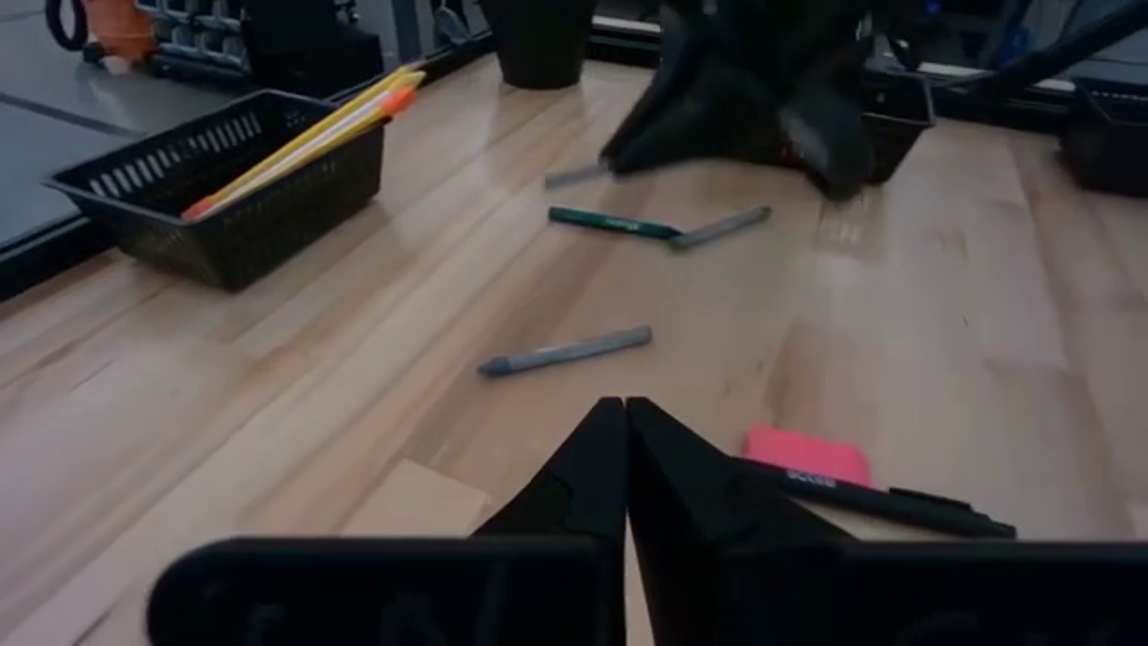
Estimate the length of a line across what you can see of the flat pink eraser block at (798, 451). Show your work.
Real size ≈ 5.1 cm
Edge pixels: (746, 440), (870, 466)
Size in pixels = sqrt((870 - 746)^2 + (466 - 440)^2) = 127 px
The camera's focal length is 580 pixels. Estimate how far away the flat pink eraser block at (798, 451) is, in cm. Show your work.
Depth = focal length * real size / size in pixels = 580 * 5.1 / 127 = 23.3 cm
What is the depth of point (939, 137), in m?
0.516
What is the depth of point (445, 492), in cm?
22.7
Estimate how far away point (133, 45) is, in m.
3.034
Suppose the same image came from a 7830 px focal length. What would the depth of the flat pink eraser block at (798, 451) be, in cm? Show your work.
Depth = focal length * real size / size in pixels = 7830 * 5.1 / 127 = 314.4 cm
